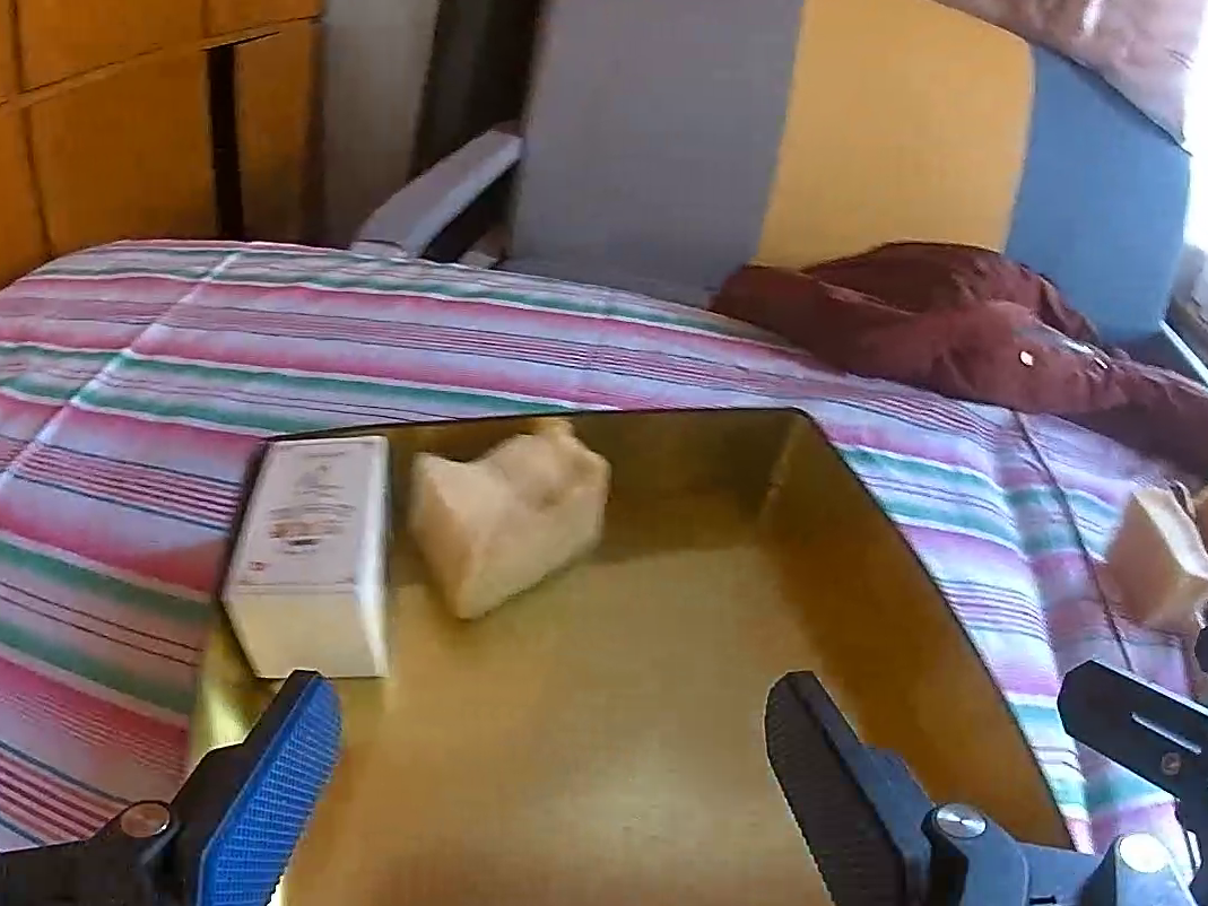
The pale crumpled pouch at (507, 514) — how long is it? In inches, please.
3.4 in
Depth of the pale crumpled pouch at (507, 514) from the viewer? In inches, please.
10.8 in
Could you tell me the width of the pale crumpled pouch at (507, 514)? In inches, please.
2.4 in
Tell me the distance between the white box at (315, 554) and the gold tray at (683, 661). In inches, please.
6.0 in
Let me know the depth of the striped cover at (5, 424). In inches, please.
13.9 in
